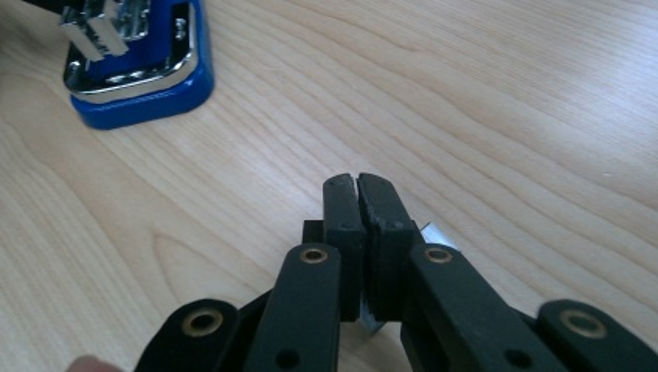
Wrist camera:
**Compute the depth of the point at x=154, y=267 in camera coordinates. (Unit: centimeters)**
10.9

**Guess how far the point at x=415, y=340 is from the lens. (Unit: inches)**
2.7

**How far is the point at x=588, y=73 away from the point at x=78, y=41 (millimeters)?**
191

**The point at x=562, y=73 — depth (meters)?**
0.136

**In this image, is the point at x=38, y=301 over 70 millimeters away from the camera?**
Yes.

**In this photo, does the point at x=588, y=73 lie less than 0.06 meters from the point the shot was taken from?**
No.

